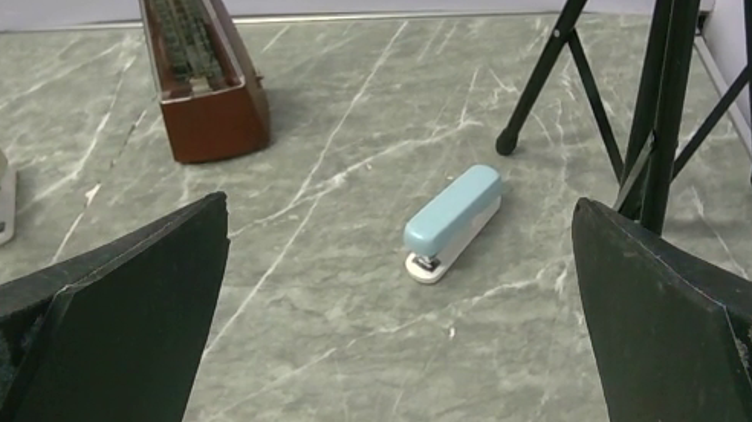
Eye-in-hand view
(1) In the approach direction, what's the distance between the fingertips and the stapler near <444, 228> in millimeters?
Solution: 150
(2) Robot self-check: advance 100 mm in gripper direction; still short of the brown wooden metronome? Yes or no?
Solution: yes
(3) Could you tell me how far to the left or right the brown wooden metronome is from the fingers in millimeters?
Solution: left: 189
